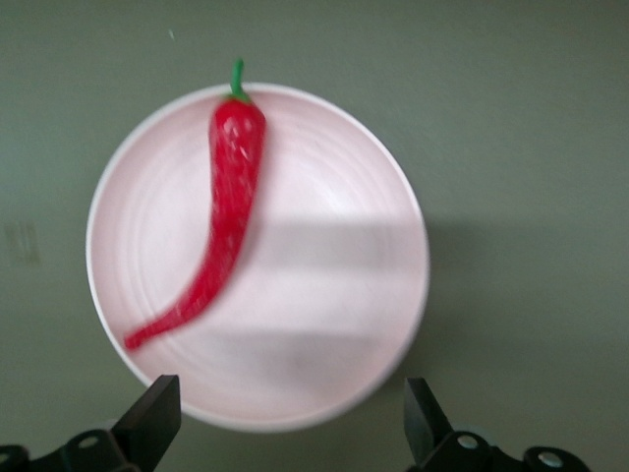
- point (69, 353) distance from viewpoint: 10.2 inches.
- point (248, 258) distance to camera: 9.0 inches.
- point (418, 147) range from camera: 8.7 inches.
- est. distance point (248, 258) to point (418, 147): 4.7 inches.
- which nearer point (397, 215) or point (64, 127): Point (397, 215).
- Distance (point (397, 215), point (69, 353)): 9.4 inches.
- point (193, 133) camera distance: 8.5 inches.
